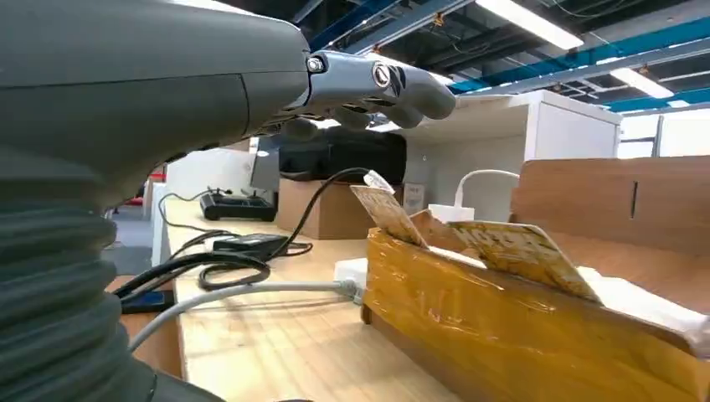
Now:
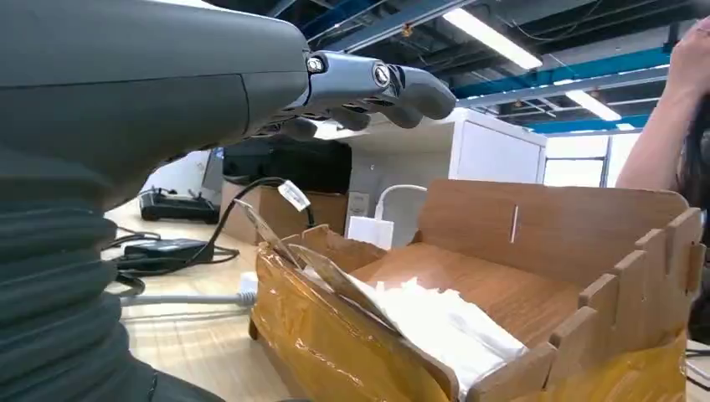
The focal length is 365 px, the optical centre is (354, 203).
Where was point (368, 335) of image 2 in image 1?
[551, 307]
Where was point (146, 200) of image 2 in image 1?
[207, 200]
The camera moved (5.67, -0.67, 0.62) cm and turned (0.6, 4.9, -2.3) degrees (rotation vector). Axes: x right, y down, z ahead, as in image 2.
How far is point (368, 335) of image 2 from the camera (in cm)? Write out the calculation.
In image 1: (551, 307)
Lens distortion: small
With the camera's turn undone = (551, 307) rotated by (-0.6, -4.9, 2.3) degrees = (509, 314)
Shift in x = 509 - 368 = 141 px
Pixels from centre = 509 - 354 = 155 px
Depth = (focal length * move right - pixels from centre * move ahead) / shift = (365 * 5.67 - 155 * 0.62) / 141 = (2069.55 - 96.1) / 141 = 1973.45 / 141 = 14.0 cm
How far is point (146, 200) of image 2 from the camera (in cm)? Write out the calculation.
In image 1: (207, 200)
Lens distortion: small
With the camera's turn undone = (207, 200) rotated by (-0.6, -4.9, 2.3) degrees = (170, 197)
Shift in x = 170 - 146 = 24 px
Pixels from centre = 170 - 354 = -184 px
Depth = (focal length * move right - pixels from centre * move ahead) / shift = (365 * 5.67 - (-184) * 0.62) / 24 = (2069.55 - (-114.08)) / 24 = 2183.63 / 24 = 91.0 cm
